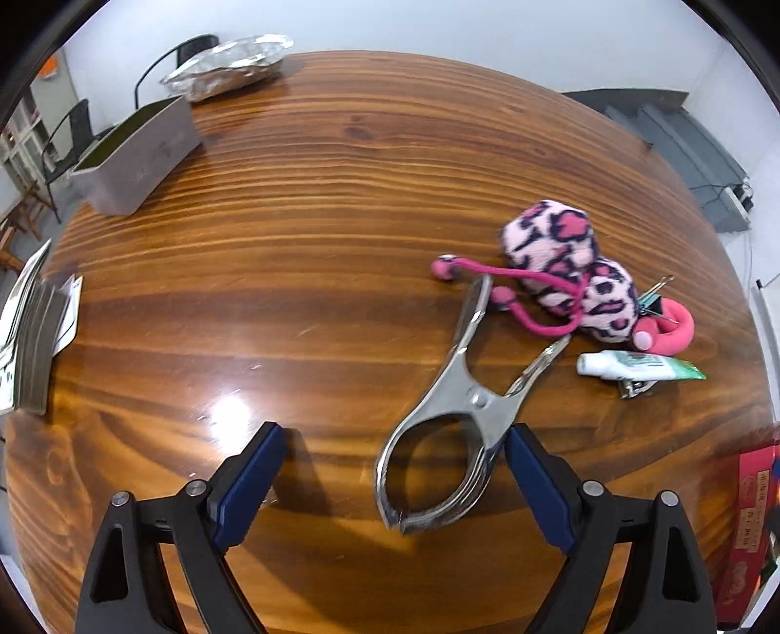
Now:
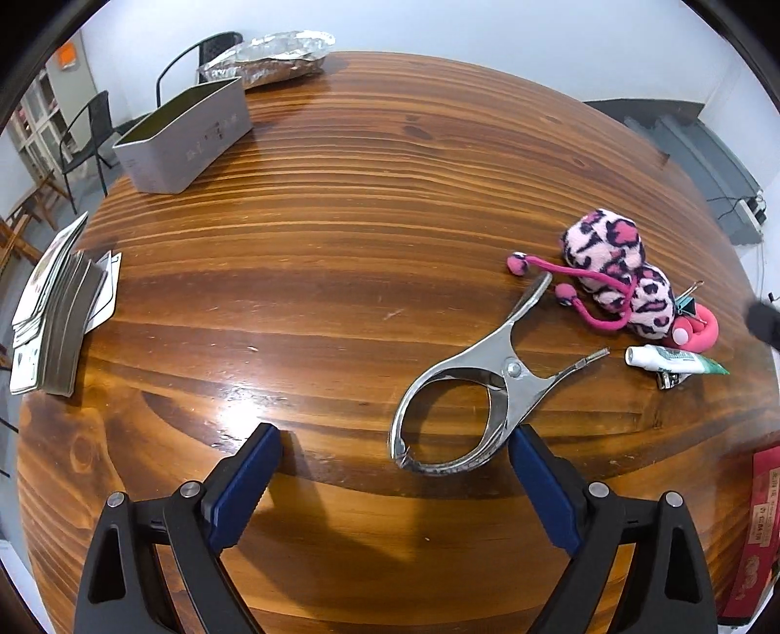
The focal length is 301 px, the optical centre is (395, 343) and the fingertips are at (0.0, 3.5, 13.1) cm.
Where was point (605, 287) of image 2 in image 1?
[549, 288]
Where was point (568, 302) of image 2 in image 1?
[505, 307]
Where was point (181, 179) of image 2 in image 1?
[132, 201]
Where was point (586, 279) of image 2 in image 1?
[526, 280]
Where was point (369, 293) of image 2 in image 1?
[289, 311]
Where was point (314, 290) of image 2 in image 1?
[242, 311]
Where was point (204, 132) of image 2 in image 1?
[151, 153]
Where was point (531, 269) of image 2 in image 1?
[462, 272]
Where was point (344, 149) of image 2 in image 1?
[286, 158]
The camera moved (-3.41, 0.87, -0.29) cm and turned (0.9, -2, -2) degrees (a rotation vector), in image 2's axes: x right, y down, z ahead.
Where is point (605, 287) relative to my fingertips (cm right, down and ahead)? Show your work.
In image 1: (549, 288)
Lens distortion: too large to triangulate
Depth by eye ≈ 13.8 cm
Right of the camera ≈ 11.9 cm
Down from the camera ≈ -3.2 cm
From the fingertips = (right, down, depth) − fingertips = (11.9, -3.2, 13.8) − (0.0, 3.5, 13.1) = (11.9, -6.7, 0.7) cm
Is that point where the fingertips would close? no
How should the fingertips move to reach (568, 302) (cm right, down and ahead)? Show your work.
In image 1: (505, 307)
Lens distortion: too large to triangulate
Depth by eye ≈ 14.7 cm
Right of the camera ≈ 9.6 cm
Down from the camera ≈ -2.3 cm
From the fingertips = (right, down, depth) − fingertips = (9.6, -2.3, 14.7) − (0.0, 3.5, 13.1) = (9.6, -5.8, 1.6) cm
Is that point where the fingertips would close? no
